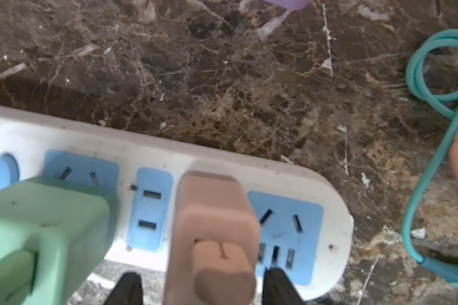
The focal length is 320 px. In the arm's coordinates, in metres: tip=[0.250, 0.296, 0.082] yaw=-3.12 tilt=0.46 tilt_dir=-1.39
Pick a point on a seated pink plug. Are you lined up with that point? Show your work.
Seated pink plug: pixel (211, 218)
Where the gripper would land: (200, 287)
Error right in the picture ≈ 0.003 m
Error up in the picture ≈ 0.021 m
Picture right, in the arm's axes = (cos(yaw), sin(yaw)) = (cos(-3.12), sin(-3.12)) = (-1.000, -0.022)
Picture up, in the arm's axes = (-sin(yaw), cos(yaw)) = (0.022, -1.000)
Move = error right · picture right + error up · picture up = 0.003 · (-1.000, -0.022) + 0.021 · (0.022, -1.000) = (-0.003, -0.021) m
New position = tip + move = (0.250, 0.296) + (-0.003, -0.021) = (0.247, 0.275) m
Distance to move = √((-0.003)² + (-0.021)²) = 0.021 m
Lined up (within 0.02 m)? 0.021 ≥ 0.02, so no
